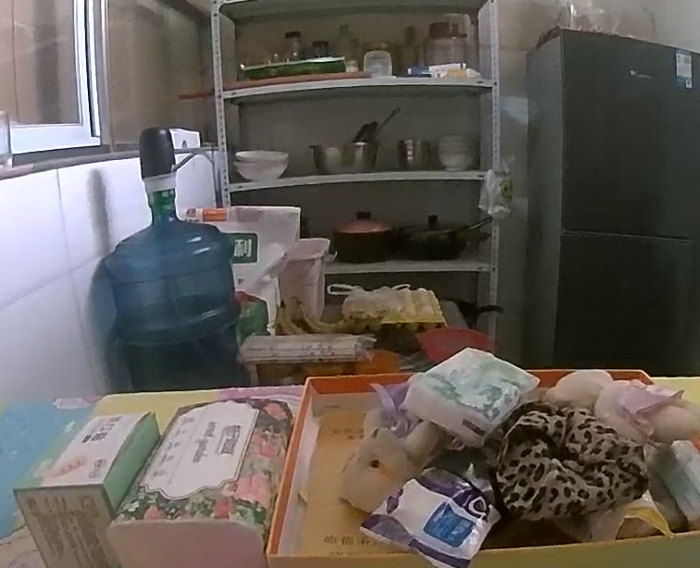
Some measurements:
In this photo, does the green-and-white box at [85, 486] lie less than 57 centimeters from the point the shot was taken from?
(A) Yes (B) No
(A) Yes
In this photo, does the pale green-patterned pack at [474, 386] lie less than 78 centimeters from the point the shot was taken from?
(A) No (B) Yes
(B) Yes
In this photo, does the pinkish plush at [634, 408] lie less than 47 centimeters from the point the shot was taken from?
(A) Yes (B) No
(A) Yes
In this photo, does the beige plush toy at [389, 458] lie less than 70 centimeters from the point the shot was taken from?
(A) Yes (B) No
(A) Yes
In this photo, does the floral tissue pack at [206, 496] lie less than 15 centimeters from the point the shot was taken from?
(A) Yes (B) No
(B) No
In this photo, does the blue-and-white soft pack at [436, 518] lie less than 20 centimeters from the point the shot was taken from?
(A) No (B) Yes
(A) No
